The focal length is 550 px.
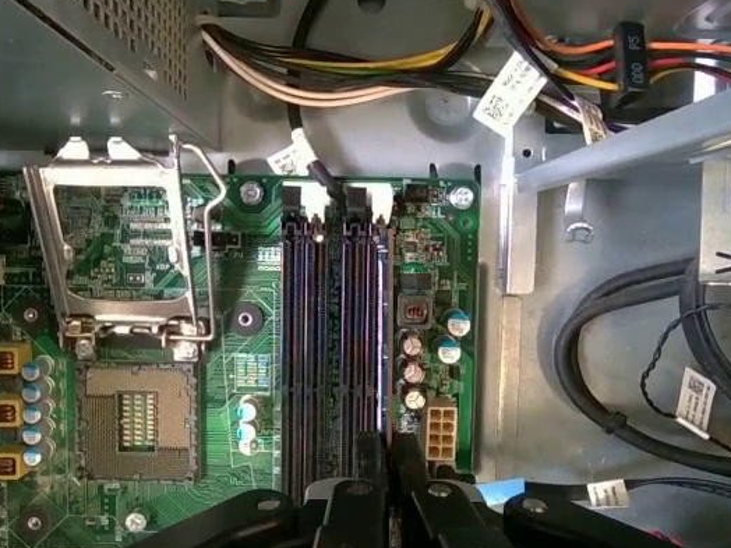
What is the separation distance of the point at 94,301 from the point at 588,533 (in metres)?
0.160

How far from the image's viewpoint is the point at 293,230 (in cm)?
17.9

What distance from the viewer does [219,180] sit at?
0.522 ft

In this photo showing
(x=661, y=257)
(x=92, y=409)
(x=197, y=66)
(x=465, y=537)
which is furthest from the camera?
(x=661, y=257)

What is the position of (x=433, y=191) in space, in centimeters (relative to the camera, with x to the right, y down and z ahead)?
(2.3, -2.8, 19.1)

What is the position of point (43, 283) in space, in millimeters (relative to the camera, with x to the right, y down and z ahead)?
(-111, 3, 186)

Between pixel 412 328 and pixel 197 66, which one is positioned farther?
pixel 412 328

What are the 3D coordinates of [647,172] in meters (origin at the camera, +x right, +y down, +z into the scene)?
(0.103, -0.037, 0.204)

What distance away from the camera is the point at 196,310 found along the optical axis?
181mm

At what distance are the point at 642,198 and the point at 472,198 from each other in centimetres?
6.7

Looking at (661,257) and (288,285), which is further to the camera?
(661,257)

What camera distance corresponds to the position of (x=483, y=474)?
0.205 metres

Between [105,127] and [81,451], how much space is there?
0.368 ft

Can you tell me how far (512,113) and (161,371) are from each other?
0.143 metres

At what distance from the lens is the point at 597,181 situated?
8.06 inches

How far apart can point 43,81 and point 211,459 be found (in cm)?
13.3

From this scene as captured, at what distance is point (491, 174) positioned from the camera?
200 mm

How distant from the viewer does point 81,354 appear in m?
0.186

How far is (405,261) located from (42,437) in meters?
0.139

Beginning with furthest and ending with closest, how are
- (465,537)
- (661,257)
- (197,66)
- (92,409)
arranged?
(661,257) > (92,409) > (197,66) > (465,537)

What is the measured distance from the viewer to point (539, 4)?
158mm

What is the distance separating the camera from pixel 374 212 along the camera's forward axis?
17.5 cm

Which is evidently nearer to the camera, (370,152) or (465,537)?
(465,537)
